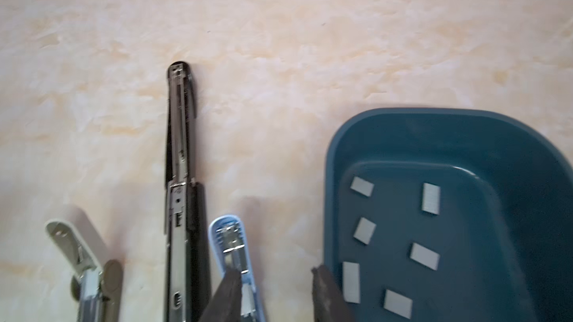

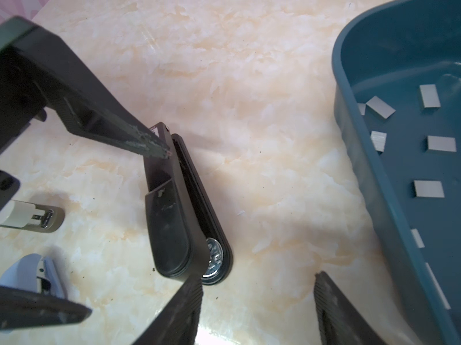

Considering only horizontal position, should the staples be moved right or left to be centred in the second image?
Left.
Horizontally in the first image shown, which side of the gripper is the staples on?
Right.
